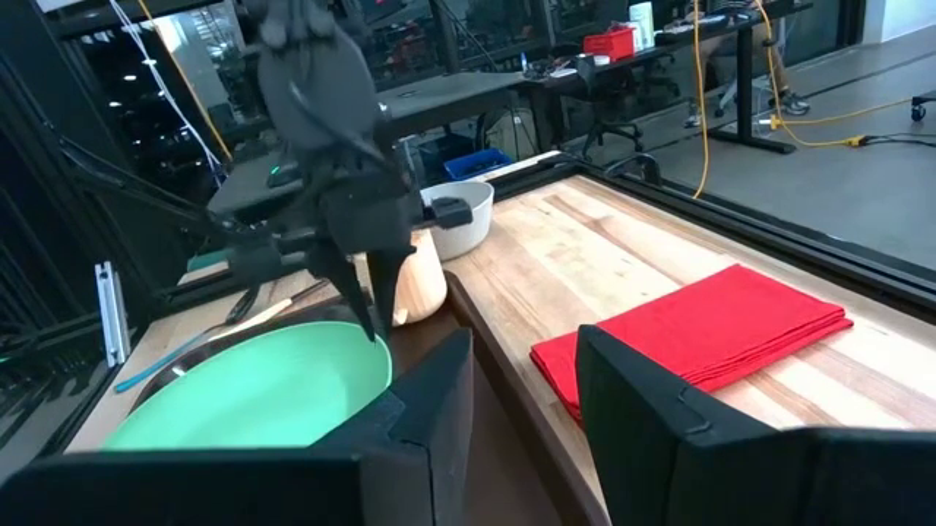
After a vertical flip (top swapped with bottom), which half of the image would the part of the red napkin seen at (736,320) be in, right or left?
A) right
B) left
A
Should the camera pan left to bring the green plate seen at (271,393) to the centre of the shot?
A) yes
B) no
A
